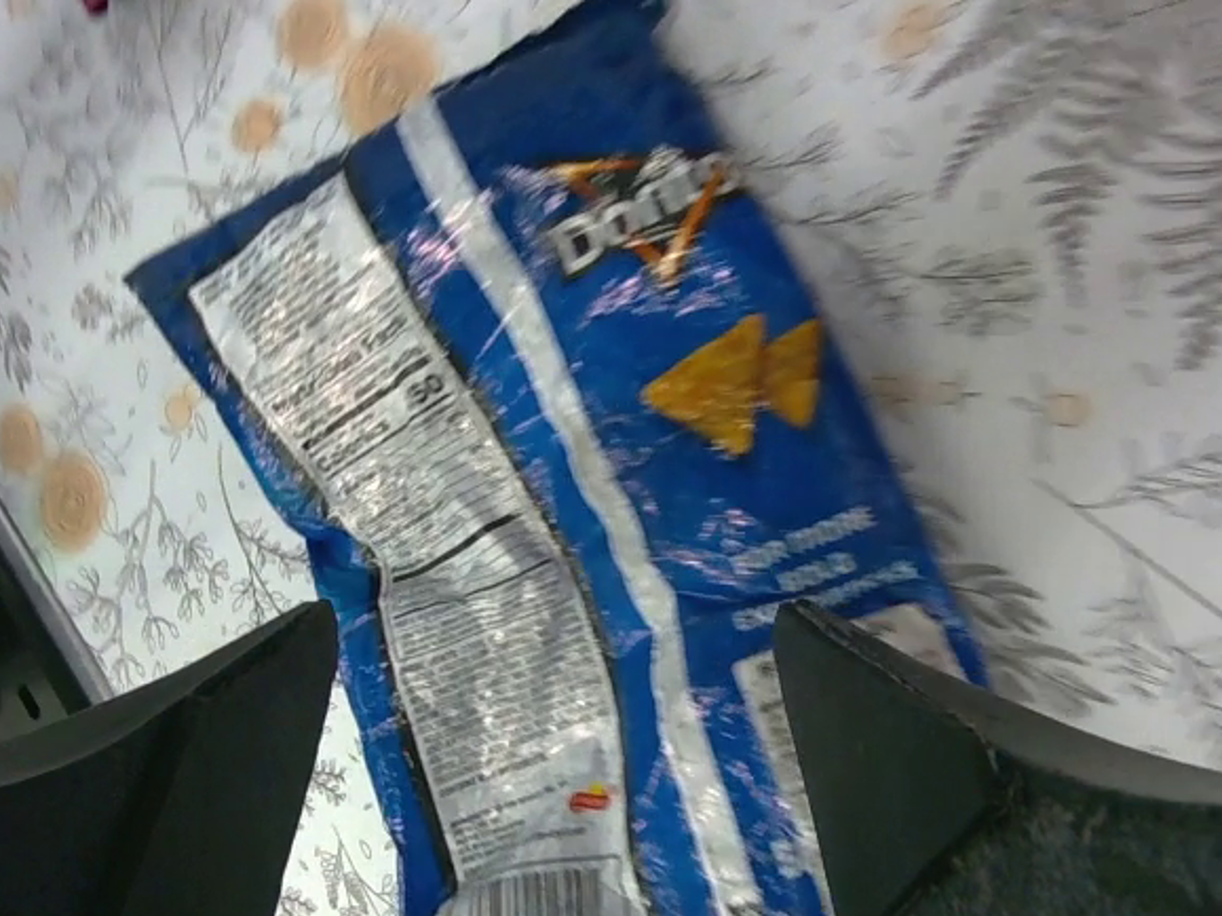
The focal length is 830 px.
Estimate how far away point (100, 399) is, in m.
0.32
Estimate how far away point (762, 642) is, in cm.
20.6
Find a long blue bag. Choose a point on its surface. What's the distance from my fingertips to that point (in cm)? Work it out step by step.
Where the fingertips would meet: pixel (554, 619), depth: about 14.9 cm
Long blue bag: pixel (511, 349), depth: about 22.8 cm
Forward = object depth - fingertip depth = 22.8 - 14.9 = 7.9 cm
Right of the fingertips: about -1.2 cm
Down from the fingertips: about -6.5 cm
Distance = sqrt(forward^2 + right^2 + down^2) = sqrt(7.9^2 + (-1.2)^2 + (-6.5)^2) = 10.3 cm
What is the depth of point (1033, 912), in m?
0.07
